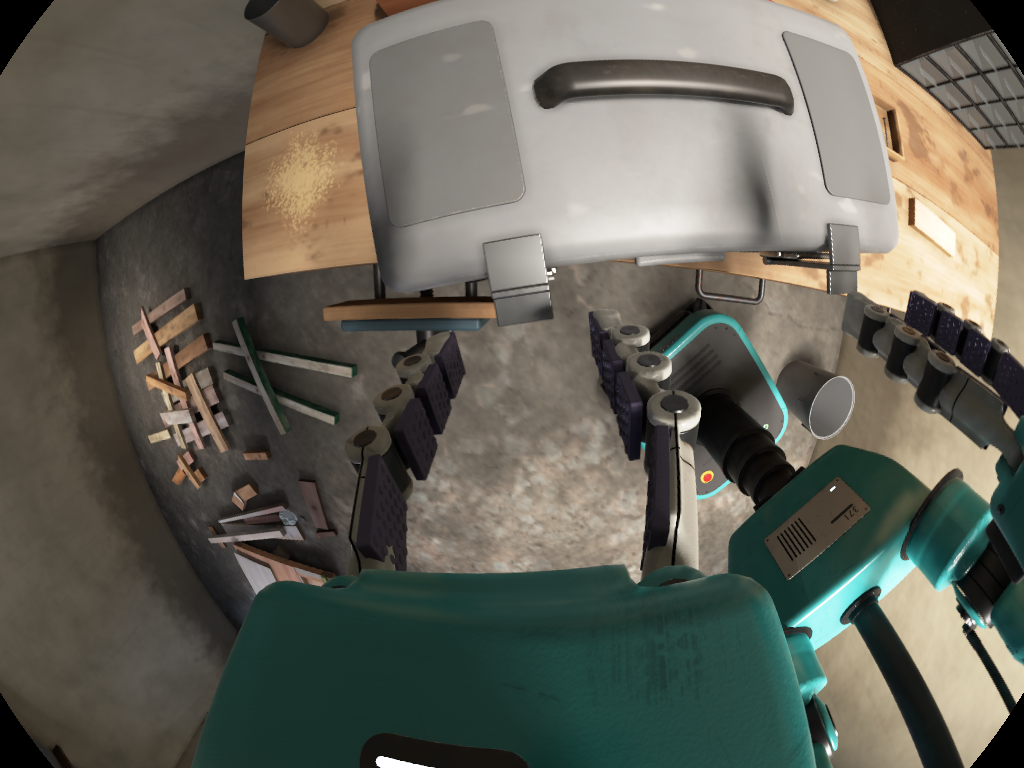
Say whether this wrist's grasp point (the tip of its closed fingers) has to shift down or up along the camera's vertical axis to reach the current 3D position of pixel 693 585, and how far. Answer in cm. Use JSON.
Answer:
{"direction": "down", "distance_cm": 3.6}

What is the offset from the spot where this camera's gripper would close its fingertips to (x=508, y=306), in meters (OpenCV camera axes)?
(-0.007, -0.033, 0.047)

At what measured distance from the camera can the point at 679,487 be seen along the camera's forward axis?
0.067 meters

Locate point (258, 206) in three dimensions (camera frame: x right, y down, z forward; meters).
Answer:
(-0.338, -0.236, 0.356)

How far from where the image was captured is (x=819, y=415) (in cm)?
104.4

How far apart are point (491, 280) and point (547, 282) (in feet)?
0.099

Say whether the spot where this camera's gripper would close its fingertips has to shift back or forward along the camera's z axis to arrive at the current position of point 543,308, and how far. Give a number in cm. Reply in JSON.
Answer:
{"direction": "forward", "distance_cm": 4.6}

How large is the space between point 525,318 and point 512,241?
0.142 ft

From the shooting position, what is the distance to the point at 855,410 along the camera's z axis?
97.6cm

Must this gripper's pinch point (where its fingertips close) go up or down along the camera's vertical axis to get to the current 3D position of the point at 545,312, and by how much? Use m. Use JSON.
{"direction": "up", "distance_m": 0.030}

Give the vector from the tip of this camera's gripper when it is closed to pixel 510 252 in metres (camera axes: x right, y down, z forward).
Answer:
(-0.006, -0.060, 0.034)

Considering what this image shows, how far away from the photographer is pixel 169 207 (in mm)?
1136

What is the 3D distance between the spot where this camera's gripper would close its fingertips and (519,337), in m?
1.080

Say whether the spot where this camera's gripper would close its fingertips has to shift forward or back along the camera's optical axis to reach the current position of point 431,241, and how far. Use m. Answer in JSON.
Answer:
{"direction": "forward", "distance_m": 0.040}

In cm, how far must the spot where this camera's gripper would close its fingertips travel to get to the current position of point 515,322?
5.6

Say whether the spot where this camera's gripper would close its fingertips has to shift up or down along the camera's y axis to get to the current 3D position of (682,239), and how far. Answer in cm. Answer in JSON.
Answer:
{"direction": "up", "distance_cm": 7.2}

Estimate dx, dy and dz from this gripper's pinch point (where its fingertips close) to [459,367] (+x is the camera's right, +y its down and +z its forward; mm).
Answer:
(-29, 2, 16)

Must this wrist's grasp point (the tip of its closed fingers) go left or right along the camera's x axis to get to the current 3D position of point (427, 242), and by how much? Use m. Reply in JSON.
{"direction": "left", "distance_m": 0.053}

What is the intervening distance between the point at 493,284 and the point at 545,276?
2.8 cm

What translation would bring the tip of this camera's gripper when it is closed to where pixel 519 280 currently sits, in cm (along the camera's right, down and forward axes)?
(-0.1, -4.6, 3.8)
